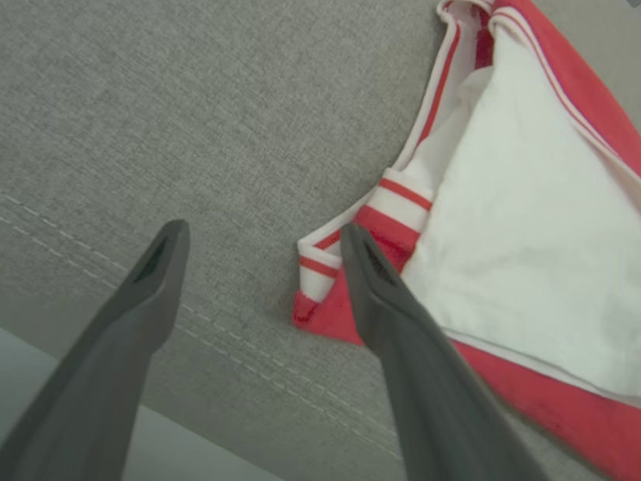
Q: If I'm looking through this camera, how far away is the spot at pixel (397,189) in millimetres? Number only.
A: 141
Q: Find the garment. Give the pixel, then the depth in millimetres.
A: (535,259), 155 mm
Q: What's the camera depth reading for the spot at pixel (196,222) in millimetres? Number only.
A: 126
